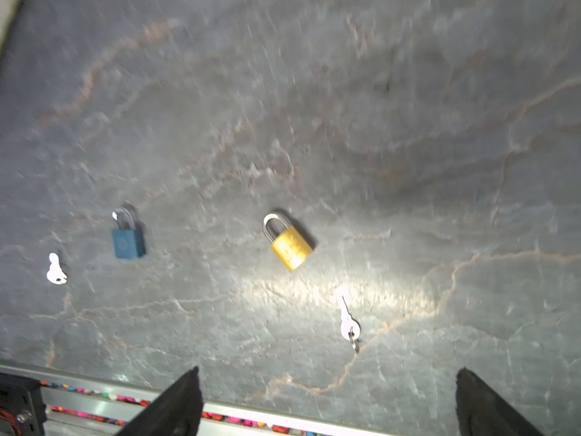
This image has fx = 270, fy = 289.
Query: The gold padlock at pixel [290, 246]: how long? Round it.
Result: 2 inches
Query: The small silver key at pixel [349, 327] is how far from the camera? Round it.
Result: 8 inches
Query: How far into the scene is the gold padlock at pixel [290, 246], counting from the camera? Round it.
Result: 8 inches
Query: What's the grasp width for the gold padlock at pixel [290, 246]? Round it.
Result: 1 inch
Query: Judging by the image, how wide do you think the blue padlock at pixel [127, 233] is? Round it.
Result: 1 inch
